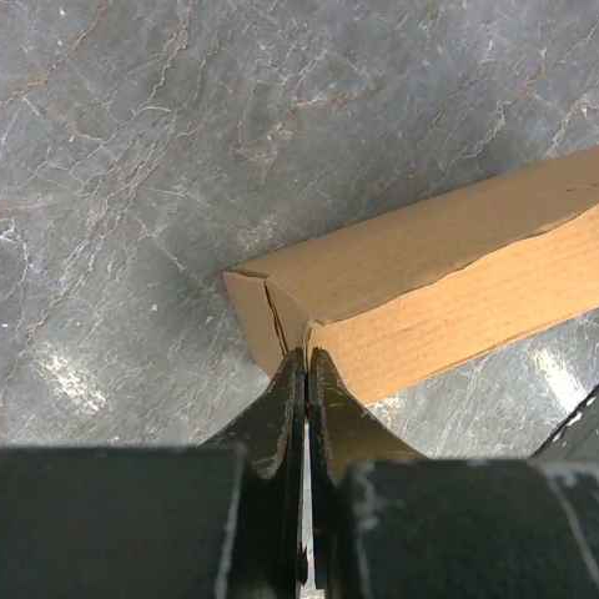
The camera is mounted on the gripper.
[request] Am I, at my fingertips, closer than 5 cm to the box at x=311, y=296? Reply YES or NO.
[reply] YES
